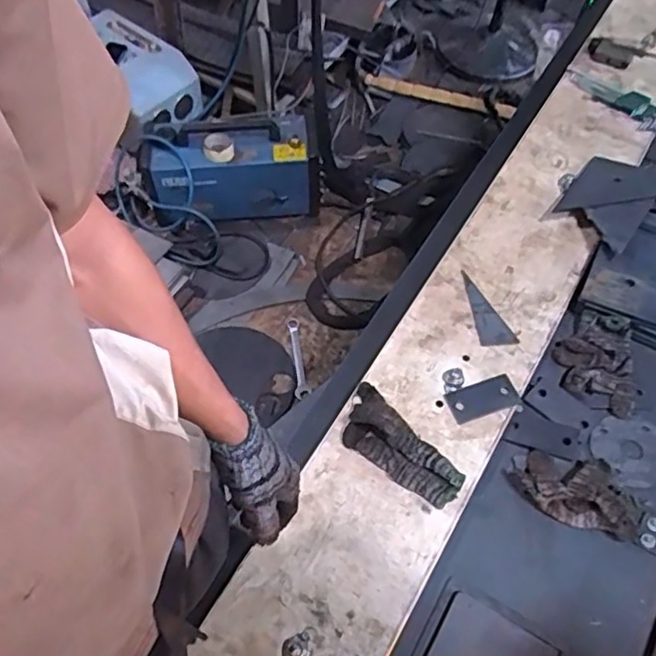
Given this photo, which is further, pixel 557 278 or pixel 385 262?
pixel 385 262

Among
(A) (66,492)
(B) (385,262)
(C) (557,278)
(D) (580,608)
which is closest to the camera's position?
(A) (66,492)

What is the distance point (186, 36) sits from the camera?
7.890 feet

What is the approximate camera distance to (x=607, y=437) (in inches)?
34.95

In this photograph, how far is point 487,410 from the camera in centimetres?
88.6

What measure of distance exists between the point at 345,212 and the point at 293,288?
378 mm

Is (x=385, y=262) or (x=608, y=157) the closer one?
(x=608, y=157)

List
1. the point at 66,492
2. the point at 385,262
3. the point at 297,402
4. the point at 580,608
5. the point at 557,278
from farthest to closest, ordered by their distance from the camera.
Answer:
the point at 385,262 > the point at 297,402 > the point at 557,278 > the point at 580,608 > the point at 66,492

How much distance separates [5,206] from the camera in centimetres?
25.0

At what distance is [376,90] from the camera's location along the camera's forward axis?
8.852 ft

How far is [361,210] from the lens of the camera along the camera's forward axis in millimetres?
2305

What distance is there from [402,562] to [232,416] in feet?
1.154

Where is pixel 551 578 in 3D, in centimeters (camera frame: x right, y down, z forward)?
(28.4, 31.9, 77.7)

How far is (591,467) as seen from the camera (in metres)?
0.840

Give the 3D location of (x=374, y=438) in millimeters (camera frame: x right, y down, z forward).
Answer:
(63, 153, 840)

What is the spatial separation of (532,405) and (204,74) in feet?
6.590

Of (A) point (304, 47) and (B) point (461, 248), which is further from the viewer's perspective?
(A) point (304, 47)

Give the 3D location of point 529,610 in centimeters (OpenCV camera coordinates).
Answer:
(25.0, 35.0, 75.4)

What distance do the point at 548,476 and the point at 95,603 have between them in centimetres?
64.2

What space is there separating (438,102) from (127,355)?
8.159ft

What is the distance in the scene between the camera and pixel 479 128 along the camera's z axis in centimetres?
250.0

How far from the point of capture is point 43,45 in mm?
273

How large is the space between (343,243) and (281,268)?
0.814ft
